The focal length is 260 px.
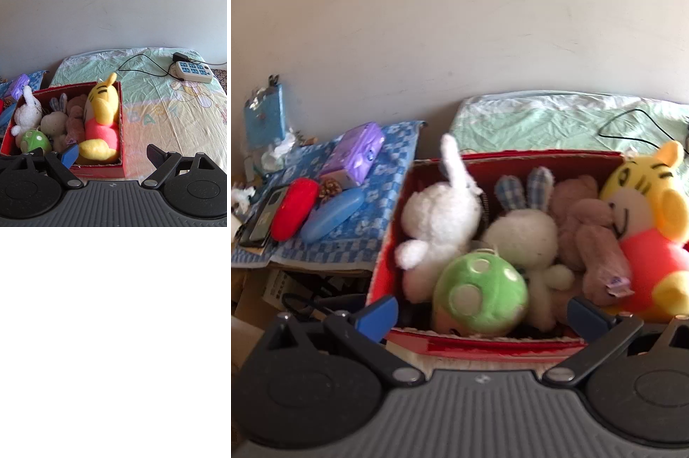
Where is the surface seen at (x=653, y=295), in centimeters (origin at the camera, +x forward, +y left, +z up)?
(13.8, -13.1, -4.5)

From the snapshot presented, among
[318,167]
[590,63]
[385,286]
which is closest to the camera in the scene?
[385,286]

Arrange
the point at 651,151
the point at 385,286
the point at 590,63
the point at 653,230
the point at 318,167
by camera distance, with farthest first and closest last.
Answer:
the point at 318,167, the point at 590,63, the point at 651,151, the point at 385,286, the point at 653,230

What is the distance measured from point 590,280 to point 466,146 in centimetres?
37.7

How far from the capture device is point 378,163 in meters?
0.54

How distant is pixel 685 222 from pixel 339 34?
2.545 feet

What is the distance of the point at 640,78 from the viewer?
0.45m

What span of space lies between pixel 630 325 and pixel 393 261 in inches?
8.00

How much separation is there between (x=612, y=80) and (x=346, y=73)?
0.69m

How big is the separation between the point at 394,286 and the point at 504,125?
413 mm

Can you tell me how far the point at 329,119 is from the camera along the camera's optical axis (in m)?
0.71

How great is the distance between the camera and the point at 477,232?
0.26 meters

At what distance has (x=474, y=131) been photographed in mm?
514

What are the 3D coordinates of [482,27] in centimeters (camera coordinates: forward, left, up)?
(45.7, -3.7, 45.2)

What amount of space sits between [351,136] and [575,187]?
493 mm

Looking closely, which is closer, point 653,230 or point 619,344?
point 619,344

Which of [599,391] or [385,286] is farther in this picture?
[385,286]

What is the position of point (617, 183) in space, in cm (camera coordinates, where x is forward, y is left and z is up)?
(21.3, -14.8, 4.4)

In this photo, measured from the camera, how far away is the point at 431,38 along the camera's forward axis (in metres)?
0.49

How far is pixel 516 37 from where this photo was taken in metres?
0.46

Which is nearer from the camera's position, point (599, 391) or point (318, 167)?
point (599, 391)

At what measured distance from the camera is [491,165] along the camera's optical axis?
272 mm

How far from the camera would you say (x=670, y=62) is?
0.38 meters
